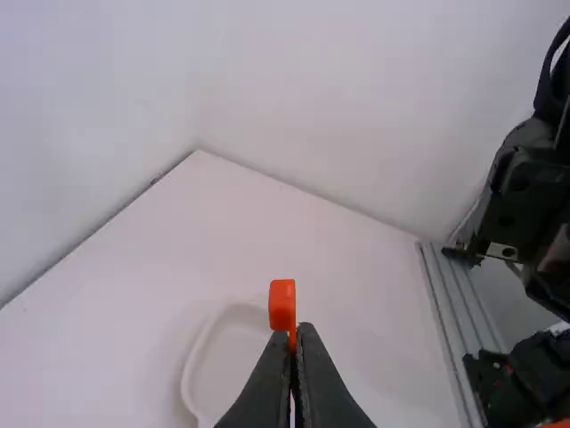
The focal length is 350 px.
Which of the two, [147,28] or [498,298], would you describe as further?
[498,298]

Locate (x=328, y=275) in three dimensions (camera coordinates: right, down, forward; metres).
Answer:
(0.074, 0.121, 0.732)

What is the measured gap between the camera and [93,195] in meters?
0.584

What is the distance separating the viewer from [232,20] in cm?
83.4

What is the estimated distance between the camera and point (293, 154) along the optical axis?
98.1cm

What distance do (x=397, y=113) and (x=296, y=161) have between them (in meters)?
0.299

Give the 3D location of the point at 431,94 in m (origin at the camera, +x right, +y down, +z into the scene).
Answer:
(0.336, -0.298, 0.837)

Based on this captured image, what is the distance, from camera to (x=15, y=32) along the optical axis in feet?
1.148

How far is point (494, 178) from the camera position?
0.560 ft

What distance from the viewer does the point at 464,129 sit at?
33.94 inches

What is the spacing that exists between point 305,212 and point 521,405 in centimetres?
59.2

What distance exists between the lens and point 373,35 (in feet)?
2.620

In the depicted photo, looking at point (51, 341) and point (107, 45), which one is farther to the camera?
point (107, 45)

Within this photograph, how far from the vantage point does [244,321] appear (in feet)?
1.766

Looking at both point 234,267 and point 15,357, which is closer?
point 15,357

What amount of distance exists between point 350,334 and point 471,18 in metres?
0.714

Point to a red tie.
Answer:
(282, 306)

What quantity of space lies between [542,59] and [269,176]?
71.3 cm
